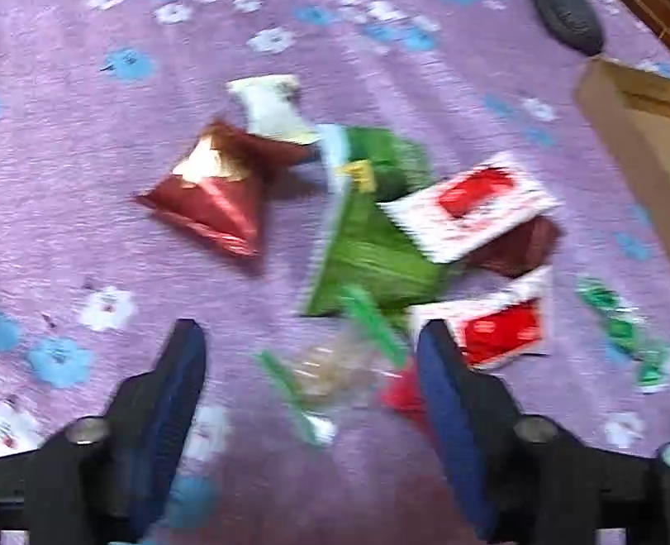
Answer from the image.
Measured from the camera, the surface at (51, 184) is 0.19m away.
The surface at (627, 154) sits 0.31m from the camera.
The estimated depth of the surface at (335, 508) from the camera is 0.16m.
Of the surface at (395, 264) and the surface at (668, 236), the one nearer the lens is the surface at (395, 264).
